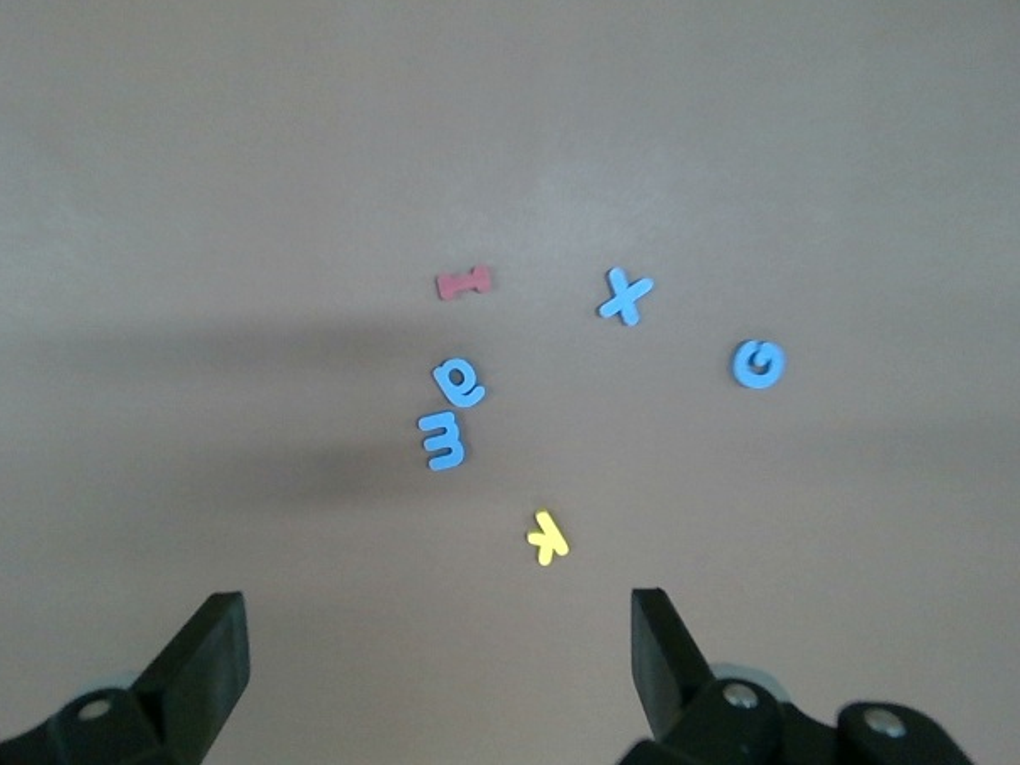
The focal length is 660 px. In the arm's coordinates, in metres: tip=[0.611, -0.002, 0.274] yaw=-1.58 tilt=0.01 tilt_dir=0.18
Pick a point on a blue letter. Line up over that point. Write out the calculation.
Blue letter: at (463, 394)
Going straight down, the gripper lands at: (463, 408)
Offset right in the image ≈ 0.000 m
Offset up in the image ≈ 0.009 m
Image right, in the arm's axes = (cos(yaw), sin(yaw)) = (cos(-1.58), sin(-1.58)) = (-0.009, -1.000)
Image up, in the arm's axes = (-sin(yaw), cos(yaw)) = (1.000, -0.009)
Move = offset right × image right + offset up × image up = 0.000 × (-0.009, -1.000) + 0.009 × (1.000, -0.009) = (0.009, 0.000) m
Goal = tip + move = (0.611, -0.002) + (0.009, 0.000) = (0.620, -0.002) m
Distance to move = √(0.009² + 0.000²) = 0.009 m
Lined up before the move (within 0.02 m)? 0.009 < 0.02, so yes
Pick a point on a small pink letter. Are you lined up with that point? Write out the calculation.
Small pink letter: at (477, 279)
Going straight down, the gripper lands at: (463, 408)
Offset right in the image ≈ 0.010 m
Offset up in the image ≈ 0.085 m
Image right, in the arm's axes = (cos(yaw), sin(yaw)) = (cos(-1.58), sin(-1.58)) = (-0.009, -1.000)
Image up, in the arm's axes = (-sin(yaw), cos(yaw)) = (1.000, -0.009)
Move = offset right × image right + offset up × image up = 0.010 × (-0.009, -1.000) + 0.085 × (1.000, -0.009) = (0.085, -0.011) m
Goal = tip + move = (0.611, -0.002) + (0.085, -0.011) = (0.696, -0.013) m
Distance to move = √(0.085² + (-0.011)²) = 0.086 m
Lined up (within 0.02 m)? 0.086 ≥ 0.02, so no
